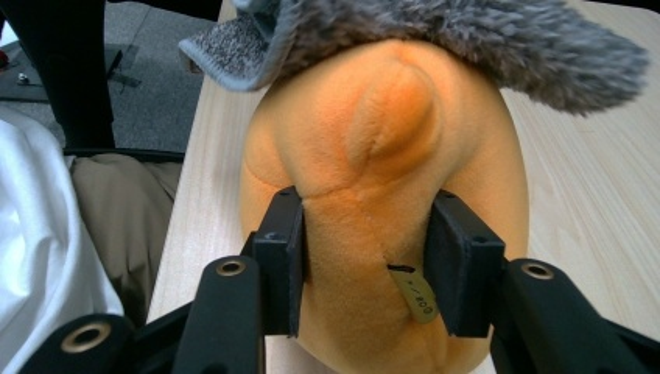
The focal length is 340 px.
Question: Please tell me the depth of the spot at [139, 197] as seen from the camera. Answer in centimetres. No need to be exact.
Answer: 28 centimetres

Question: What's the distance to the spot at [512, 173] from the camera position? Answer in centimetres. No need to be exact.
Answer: 10 centimetres

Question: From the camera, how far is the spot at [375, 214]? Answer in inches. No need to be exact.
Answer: 3 inches

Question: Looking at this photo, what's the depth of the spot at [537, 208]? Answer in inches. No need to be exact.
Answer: 9 inches

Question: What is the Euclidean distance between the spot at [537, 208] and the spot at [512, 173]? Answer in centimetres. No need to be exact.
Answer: 17 centimetres

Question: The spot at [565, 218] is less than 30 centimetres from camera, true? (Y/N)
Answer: Y

